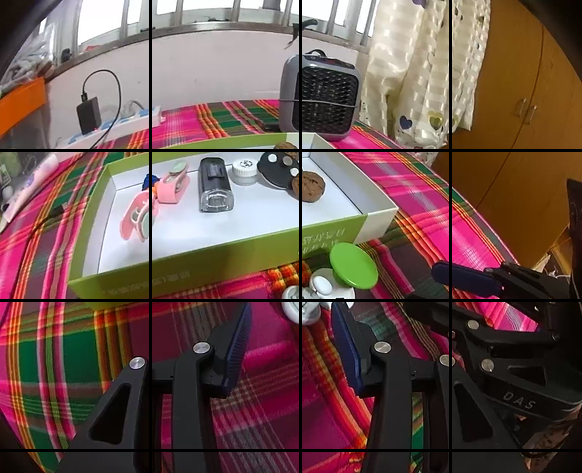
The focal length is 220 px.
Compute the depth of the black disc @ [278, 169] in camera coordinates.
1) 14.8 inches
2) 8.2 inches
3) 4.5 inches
2) 8.2 inches

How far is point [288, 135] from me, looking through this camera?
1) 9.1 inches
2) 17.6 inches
1) 9.1 inches

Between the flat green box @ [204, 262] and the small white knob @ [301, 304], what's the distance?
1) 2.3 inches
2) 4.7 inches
1) 2.3 inches

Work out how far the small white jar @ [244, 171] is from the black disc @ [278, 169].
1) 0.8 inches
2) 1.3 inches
2) 1.3 inches

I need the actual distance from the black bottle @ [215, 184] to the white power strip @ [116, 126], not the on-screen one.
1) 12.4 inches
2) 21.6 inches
1) 12.4 inches

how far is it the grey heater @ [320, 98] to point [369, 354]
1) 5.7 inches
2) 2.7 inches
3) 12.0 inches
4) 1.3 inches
3) 12.0 inches

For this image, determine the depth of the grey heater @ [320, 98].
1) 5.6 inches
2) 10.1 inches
2) 10.1 inches

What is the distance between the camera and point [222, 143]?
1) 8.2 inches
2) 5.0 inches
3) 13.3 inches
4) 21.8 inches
1) 8.2 inches

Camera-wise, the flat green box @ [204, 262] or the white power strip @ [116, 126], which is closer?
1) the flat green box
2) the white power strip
1) the flat green box

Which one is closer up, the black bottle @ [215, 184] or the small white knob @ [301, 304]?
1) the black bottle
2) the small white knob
2) the small white knob

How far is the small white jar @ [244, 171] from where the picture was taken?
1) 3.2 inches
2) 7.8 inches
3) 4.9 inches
2) 7.8 inches

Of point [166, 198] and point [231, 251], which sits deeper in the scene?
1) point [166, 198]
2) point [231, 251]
1) point [166, 198]

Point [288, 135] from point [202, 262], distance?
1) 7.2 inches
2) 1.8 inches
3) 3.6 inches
1) 7.2 inches

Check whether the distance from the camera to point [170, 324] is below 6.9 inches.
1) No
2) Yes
2) Yes

